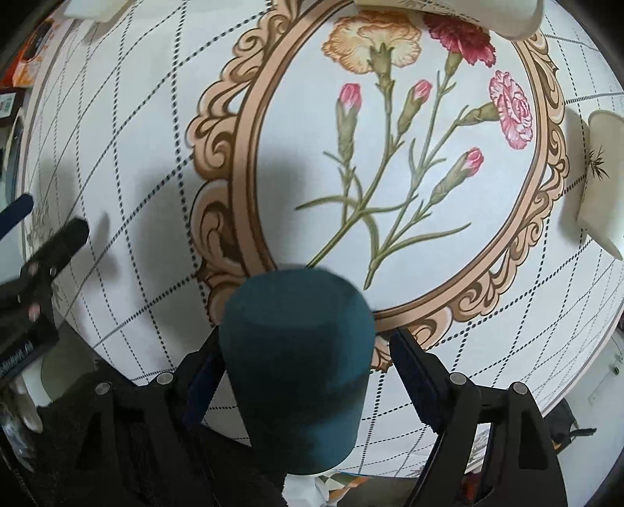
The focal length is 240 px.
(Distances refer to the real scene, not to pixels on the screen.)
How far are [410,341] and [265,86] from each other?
13.2 centimetres

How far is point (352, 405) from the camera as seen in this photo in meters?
0.097

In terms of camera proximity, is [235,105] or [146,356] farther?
[146,356]

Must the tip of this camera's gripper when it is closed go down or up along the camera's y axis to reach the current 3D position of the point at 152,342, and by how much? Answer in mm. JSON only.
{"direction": "down", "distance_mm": 25}

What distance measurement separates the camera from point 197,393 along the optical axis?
71 mm

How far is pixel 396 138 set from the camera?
0.087 meters

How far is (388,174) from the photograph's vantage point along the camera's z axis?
94mm

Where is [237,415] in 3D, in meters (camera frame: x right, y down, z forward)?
(-0.063, 0.131, 0.173)

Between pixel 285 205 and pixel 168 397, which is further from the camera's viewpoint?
pixel 285 205

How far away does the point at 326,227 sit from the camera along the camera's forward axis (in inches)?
4.17

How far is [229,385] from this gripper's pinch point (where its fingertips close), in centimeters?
8.6

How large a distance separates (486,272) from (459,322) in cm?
3.2

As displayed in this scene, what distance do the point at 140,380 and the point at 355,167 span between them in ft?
0.893

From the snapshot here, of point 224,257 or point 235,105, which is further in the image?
point 224,257

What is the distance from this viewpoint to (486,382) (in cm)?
13.0

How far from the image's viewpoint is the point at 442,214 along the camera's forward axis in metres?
0.096

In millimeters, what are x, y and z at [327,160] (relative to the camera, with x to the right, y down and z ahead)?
(7, -44, 95)

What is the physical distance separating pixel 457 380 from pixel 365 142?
10.0cm

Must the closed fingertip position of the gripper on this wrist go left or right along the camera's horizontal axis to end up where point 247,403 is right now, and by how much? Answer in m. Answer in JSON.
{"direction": "left", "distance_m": 0.029}

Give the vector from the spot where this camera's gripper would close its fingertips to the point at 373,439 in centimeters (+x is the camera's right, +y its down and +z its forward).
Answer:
(5.4, 11.7, 3.6)

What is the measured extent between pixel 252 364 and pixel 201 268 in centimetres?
6.6

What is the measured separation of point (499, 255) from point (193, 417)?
15.5 centimetres

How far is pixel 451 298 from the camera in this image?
110mm

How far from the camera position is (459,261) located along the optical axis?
4.04 inches

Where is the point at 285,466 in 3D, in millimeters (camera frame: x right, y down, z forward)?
(-14, 113, 99)

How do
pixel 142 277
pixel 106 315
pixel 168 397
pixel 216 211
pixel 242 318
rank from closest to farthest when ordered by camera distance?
pixel 168 397
pixel 242 318
pixel 216 211
pixel 142 277
pixel 106 315

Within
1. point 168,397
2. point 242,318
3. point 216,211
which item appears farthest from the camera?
point 216,211
